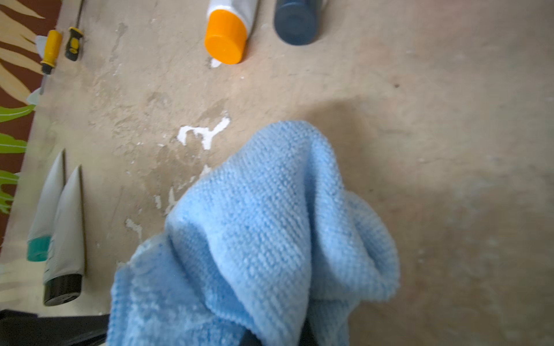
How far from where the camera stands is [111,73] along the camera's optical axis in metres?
0.270

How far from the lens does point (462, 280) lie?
0.080 metres

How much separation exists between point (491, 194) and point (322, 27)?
0.122m

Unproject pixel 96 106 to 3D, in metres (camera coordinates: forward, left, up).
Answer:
(0.281, 0.260, 0.090)

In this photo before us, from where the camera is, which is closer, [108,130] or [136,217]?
[136,217]

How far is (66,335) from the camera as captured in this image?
0.113m

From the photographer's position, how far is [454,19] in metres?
0.094

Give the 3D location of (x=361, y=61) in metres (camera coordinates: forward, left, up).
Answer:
(0.112, -0.049, 0.060)

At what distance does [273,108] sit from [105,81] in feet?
0.959

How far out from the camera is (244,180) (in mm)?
72

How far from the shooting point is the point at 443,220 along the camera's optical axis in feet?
0.281

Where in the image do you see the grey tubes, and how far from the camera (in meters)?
(62, 227), 0.231 meters

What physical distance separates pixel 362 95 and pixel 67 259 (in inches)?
12.85

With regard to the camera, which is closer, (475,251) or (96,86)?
(475,251)

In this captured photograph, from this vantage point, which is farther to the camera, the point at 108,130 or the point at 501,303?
the point at 108,130

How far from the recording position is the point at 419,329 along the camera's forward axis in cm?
8.4

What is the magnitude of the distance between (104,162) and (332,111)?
0.282 m

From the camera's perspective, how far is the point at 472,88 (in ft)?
0.285
